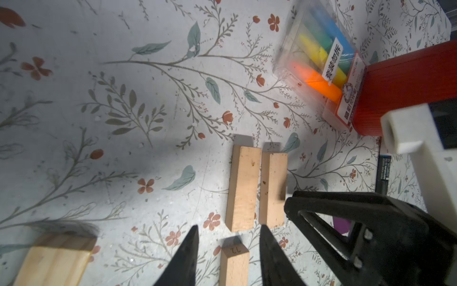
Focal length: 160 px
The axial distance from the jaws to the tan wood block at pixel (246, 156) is 0.067 m.
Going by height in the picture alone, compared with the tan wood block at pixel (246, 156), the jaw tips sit lower.
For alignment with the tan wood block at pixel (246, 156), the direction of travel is right.
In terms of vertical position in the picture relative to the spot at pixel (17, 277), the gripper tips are further up.
